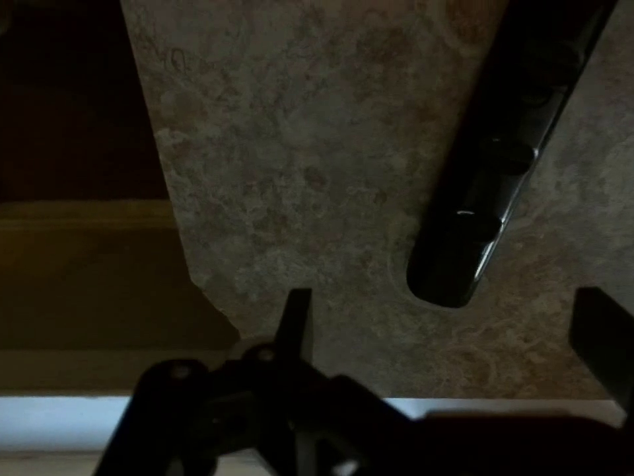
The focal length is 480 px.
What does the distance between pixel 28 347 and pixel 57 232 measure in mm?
293

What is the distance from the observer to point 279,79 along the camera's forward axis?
26.5 cm

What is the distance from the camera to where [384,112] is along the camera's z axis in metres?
0.269

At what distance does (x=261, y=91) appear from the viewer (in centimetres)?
27.0

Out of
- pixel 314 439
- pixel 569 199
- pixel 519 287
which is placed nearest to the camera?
pixel 314 439

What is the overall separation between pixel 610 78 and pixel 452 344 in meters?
0.208

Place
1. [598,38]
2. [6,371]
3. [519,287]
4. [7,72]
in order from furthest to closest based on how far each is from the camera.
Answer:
[7,72], [6,371], [519,287], [598,38]

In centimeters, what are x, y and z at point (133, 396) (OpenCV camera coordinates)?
(-3.7, 3.3, 10.3)

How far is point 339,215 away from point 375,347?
0.391 feet

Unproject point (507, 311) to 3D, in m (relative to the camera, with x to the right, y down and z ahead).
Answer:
(0.137, 0.053, 0.339)

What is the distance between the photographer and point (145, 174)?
2.908 ft

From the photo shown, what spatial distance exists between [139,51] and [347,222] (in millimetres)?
150

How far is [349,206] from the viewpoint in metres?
0.303

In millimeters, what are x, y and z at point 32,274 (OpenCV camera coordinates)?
(-411, 53, 740)

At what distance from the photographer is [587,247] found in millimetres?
305

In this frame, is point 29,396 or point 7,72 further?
point 7,72

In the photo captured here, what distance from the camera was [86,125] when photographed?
84.9 centimetres

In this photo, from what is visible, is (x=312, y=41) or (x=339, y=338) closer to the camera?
(x=312, y=41)

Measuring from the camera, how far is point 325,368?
385mm

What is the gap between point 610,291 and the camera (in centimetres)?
32.2

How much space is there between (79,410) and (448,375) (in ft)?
1.231

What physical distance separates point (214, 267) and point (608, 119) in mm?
260

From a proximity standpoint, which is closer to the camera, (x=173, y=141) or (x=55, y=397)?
(x=173, y=141)
